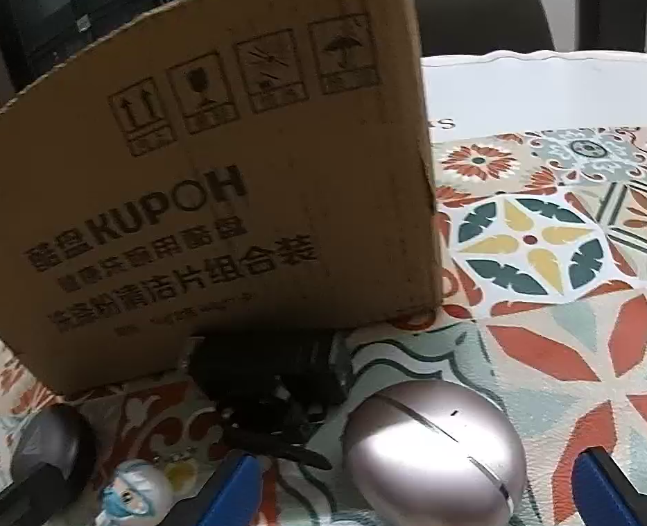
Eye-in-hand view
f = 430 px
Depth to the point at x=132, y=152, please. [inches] It's roughly 5.0 inches from the lens.
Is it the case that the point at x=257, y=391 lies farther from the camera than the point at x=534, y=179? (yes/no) No.
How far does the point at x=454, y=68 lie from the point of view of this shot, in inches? It's roughly 19.2 inches from the lens.
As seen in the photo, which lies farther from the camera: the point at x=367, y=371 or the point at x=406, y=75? The point at x=367, y=371 is deeper.
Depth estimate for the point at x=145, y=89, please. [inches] Around 4.5 inches.
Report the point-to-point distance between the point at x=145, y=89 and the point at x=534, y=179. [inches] That's roughly 9.3 inches.
